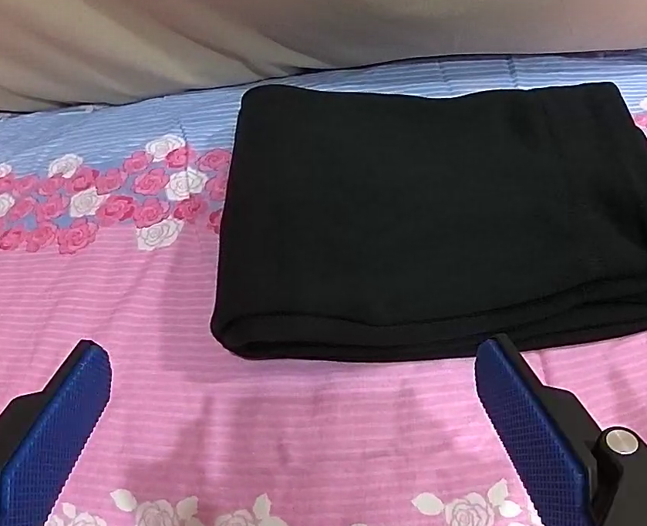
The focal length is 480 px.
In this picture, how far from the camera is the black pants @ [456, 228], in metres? Approx. 0.235 metres
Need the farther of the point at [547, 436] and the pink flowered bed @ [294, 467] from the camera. The pink flowered bed @ [294, 467]
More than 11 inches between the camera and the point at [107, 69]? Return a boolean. True
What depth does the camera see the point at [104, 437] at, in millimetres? Approx. 214 millimetres
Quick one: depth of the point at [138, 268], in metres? Approx. 0.292 metres
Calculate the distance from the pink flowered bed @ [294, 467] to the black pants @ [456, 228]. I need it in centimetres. Approx. 13.9 centimetres
